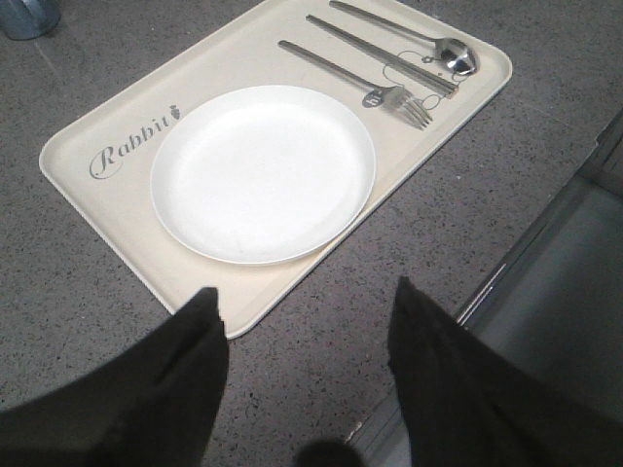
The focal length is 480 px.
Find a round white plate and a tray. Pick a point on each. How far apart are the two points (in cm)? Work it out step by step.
Round white plate: pixel (263, 174), depth ≈ 40.3 cm
Tray: pixel (95, 161), depth ≈ 42.8 cm
Difference in the image plane ≈ 15.2 cm
Depth difference = 42.8 - 40.3 = 2.5 cm
Total distance = √(difference in the image plane² + depth difference²) = √(15.2² + 2.5²) = 15.4 cm
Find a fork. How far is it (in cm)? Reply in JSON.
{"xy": [396, 99], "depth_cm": 44.3}
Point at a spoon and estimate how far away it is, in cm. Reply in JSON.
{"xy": [455, 53], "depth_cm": 45.9}
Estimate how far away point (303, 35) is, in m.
0.506
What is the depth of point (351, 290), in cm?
34.4
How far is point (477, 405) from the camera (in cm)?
7.5
